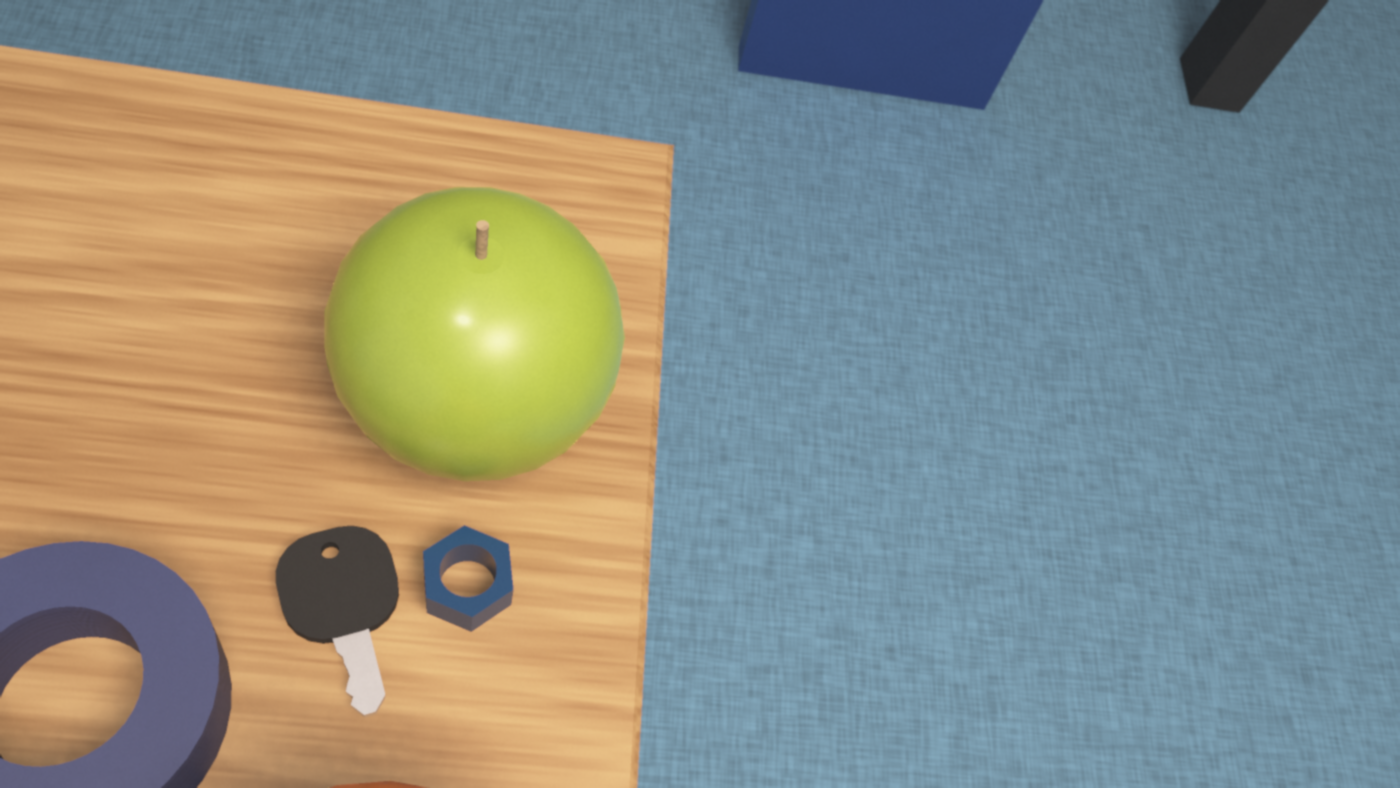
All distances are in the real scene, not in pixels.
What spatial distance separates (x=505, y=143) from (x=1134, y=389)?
4.122ft

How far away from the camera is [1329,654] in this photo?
1.35 m

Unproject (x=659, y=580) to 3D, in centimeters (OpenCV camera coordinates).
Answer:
(-4.0, 18.6, 125.0)

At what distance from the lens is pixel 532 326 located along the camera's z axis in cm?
26.1

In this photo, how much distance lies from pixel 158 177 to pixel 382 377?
118 millimetres

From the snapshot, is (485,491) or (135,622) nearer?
(135,622)

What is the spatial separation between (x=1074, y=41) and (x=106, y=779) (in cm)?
174.9

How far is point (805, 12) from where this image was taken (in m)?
1.52

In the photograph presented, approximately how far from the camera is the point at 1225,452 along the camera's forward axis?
1456 millimetres

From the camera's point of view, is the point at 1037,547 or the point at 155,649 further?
the point at 1037,547

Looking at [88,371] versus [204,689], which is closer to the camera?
[204,689]

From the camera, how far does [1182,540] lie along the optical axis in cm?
138.5

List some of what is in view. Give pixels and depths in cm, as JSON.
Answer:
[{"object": "nut", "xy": [463, 551], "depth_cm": 28.8}]

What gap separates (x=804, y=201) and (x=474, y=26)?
18.53 inches

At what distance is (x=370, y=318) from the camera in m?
0.26

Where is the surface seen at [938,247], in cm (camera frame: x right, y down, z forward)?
(29.1, -17.9, 153.2)

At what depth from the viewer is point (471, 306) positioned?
0.26 m

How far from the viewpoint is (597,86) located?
61.49 inches
